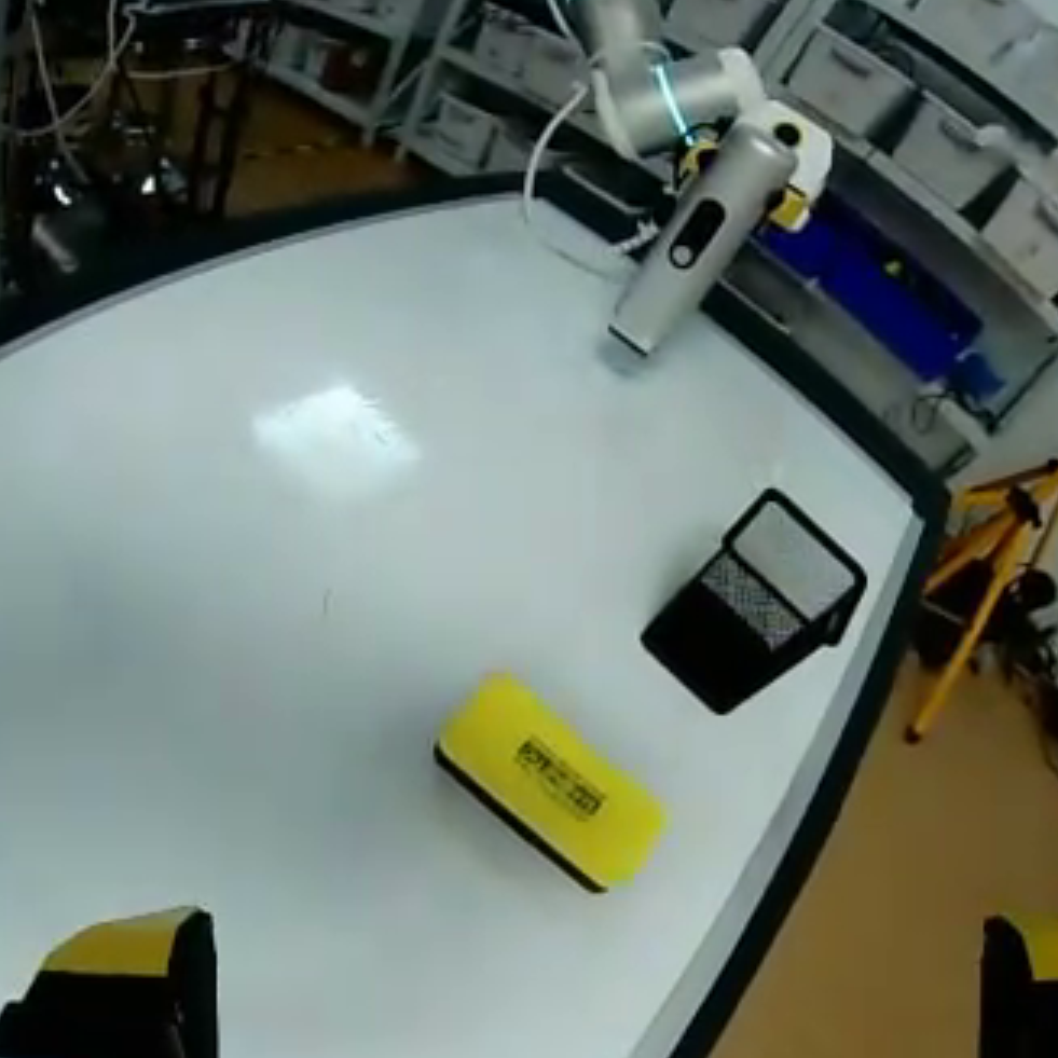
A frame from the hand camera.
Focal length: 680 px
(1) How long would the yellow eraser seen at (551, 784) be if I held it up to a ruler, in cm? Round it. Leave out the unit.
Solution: 11
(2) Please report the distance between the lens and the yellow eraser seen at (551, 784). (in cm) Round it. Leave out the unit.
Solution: 31
